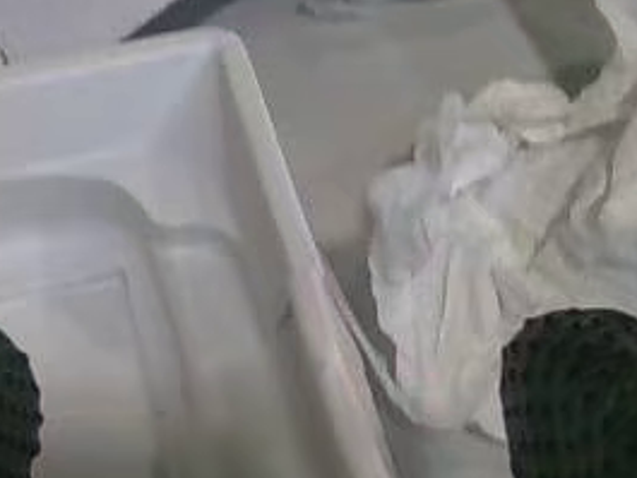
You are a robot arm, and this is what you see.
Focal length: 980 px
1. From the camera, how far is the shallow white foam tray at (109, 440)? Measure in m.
0.163 m
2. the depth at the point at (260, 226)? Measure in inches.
6.8 in
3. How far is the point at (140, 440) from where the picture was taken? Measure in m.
0.163 m
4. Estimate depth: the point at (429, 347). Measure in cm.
17.6 cm
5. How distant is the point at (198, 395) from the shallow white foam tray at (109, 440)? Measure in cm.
1.7 cm
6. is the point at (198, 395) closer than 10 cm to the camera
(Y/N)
N
